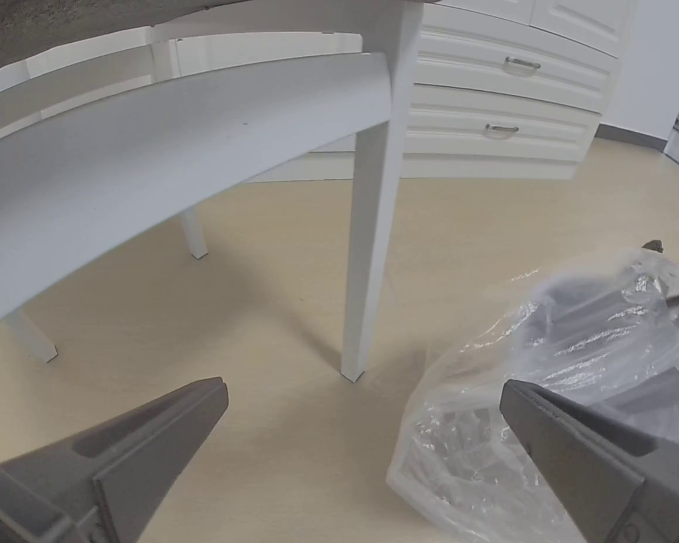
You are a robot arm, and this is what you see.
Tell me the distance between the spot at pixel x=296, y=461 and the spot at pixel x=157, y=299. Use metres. 0.348 metres
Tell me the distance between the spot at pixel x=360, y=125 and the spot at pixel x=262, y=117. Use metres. 0.062 metres
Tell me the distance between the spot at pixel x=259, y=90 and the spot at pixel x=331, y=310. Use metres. 0.419 metres
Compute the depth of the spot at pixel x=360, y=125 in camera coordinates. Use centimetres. 14.3 centimetres
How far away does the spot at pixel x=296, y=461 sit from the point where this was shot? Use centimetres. 33.3 centimetres
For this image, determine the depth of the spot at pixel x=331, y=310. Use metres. 0.491 metres
